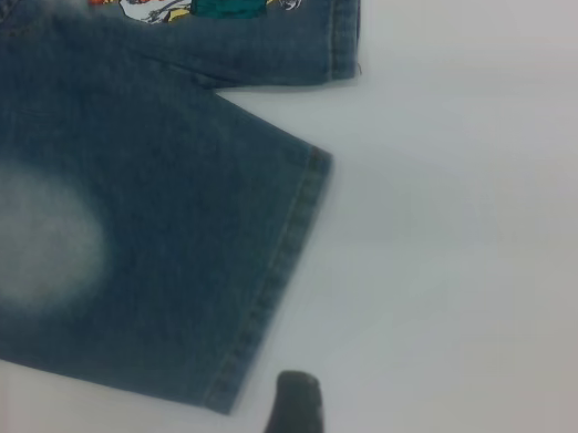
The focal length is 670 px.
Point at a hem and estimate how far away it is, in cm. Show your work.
Position in the image: (225, 387)
Edges: (215, 410), (327, 153)
Span in pixels = sqrt((327 - 215)^2 + (410 - 153)^2) = 280 px
Actual span: about 18.1 cm
Distance = focal length * actual span / span in pixels = 670 * 18.1 / 280 = 43.3 cm
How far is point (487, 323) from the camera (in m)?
0.399
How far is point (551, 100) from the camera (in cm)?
44.0
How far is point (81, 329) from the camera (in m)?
0.440
